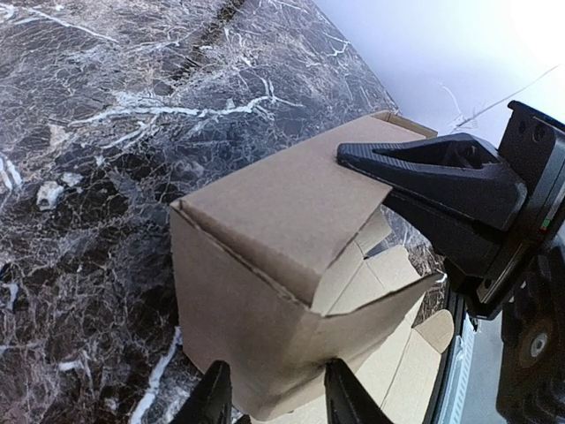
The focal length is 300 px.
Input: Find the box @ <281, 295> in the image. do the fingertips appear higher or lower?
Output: lower
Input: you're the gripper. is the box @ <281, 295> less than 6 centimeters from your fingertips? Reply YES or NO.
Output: YES
